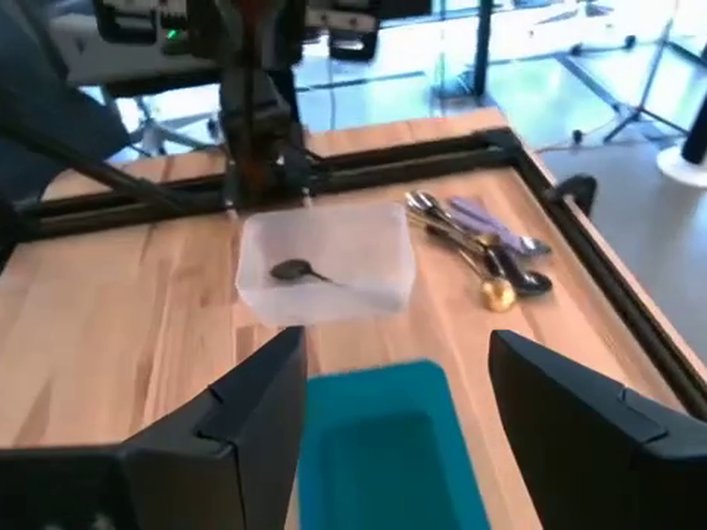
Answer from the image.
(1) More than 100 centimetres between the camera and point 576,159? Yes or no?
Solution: yes
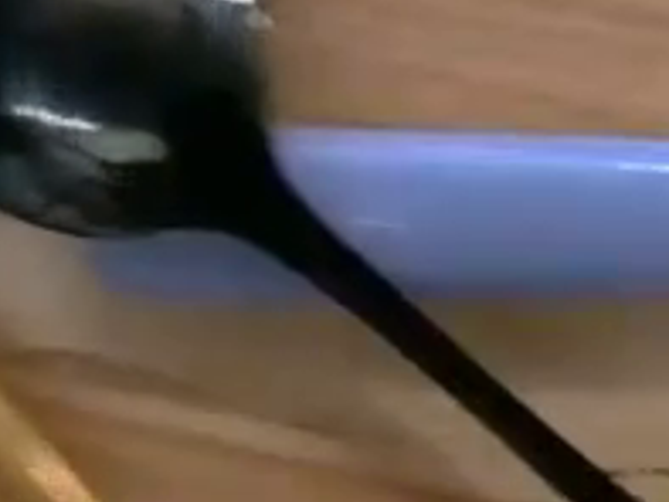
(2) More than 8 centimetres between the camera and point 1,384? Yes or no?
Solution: yes
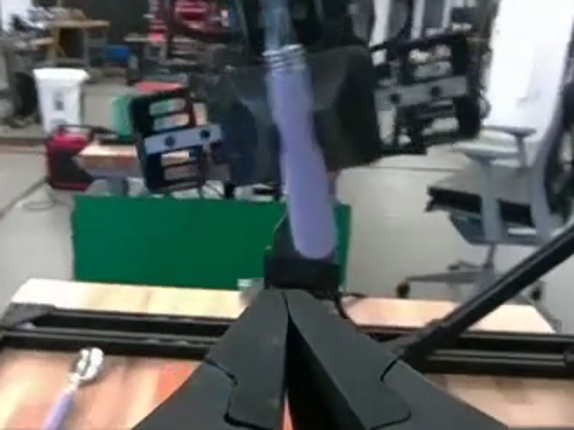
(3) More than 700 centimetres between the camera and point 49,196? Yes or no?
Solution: no
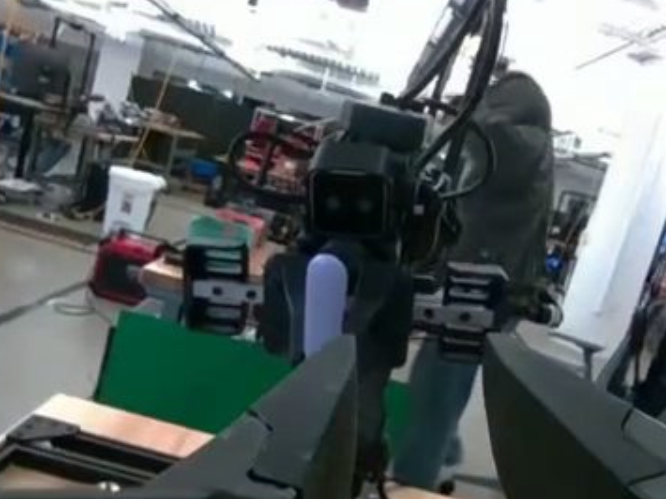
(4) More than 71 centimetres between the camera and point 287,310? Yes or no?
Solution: no
